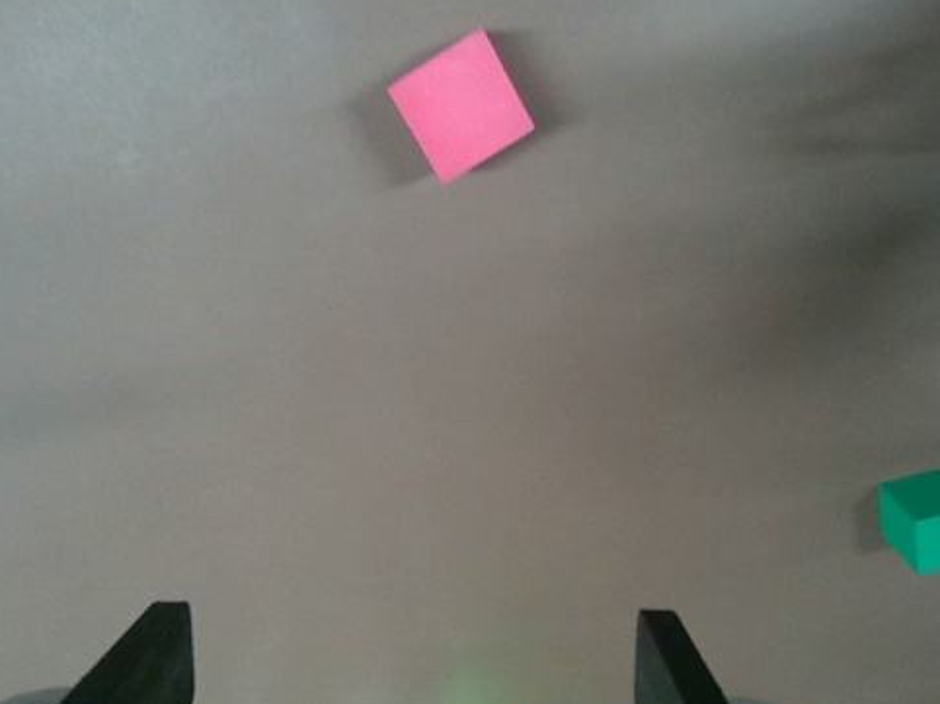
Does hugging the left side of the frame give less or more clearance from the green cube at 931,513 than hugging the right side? more
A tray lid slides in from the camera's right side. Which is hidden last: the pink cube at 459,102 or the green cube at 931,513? the pink cube
